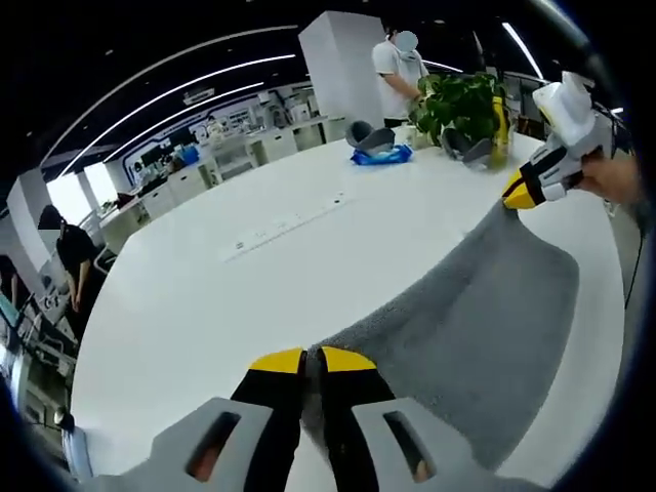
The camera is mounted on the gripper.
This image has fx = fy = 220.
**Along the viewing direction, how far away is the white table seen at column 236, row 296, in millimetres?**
266 millimetres

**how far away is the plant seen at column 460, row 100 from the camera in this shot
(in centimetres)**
41.1 centimetres

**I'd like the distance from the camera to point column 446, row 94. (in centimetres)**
44.8 centimetres

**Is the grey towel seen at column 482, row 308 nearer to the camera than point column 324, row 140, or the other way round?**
the grey towel seen at column 482, row 308

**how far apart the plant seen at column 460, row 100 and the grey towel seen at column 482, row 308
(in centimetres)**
59.2 centimetres

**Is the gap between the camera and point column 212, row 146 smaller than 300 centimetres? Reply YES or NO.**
YES

